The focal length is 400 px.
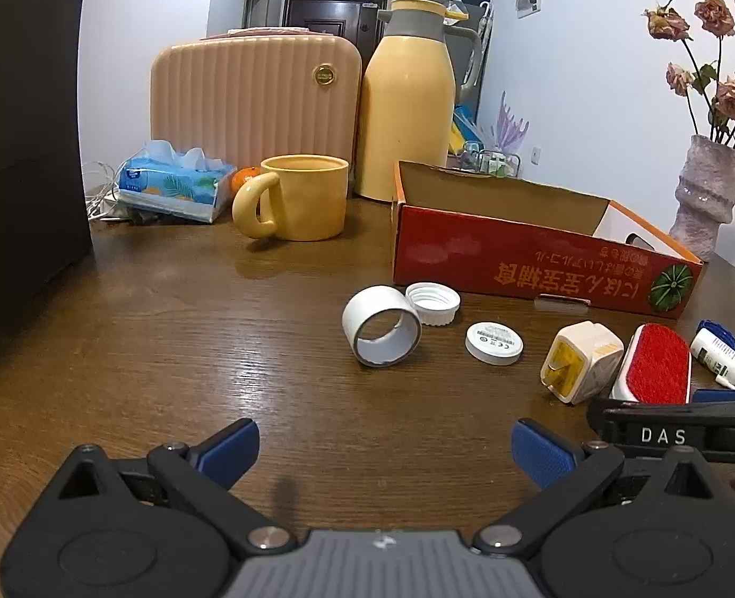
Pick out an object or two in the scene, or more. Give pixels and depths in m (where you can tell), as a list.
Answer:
- tape roll (383, 334): 0.270 m
- tissue pack (173, 180): 0.405 m
- yellow thermos (409, 103): 0.491 m
- peach case (256, 103): 0.474 m
- black bag (17, 156)
- yellow mug (298, 198): 0.379 m

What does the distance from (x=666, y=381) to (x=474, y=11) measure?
3.183 metres

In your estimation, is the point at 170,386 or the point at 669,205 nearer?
the point at 170,386

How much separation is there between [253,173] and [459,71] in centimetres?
280.6

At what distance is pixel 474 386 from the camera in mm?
230

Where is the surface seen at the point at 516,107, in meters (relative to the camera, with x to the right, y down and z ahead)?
(0.863, -1.148, 2.041)

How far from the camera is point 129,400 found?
193mm

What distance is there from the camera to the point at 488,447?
18.7 cm

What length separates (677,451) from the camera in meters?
0.074

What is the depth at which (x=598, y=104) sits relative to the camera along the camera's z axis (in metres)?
1.224

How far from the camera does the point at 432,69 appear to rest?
47.6cm

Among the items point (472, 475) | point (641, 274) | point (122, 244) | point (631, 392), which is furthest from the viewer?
point (122, 244)

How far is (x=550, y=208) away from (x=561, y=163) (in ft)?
4.262

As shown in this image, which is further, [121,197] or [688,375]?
[121,197]

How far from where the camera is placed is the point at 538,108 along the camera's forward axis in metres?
1.747

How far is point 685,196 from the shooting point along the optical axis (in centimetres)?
55.9

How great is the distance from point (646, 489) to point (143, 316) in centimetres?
30.8

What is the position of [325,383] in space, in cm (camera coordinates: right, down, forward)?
(-2.5, 4.8, 22.3)
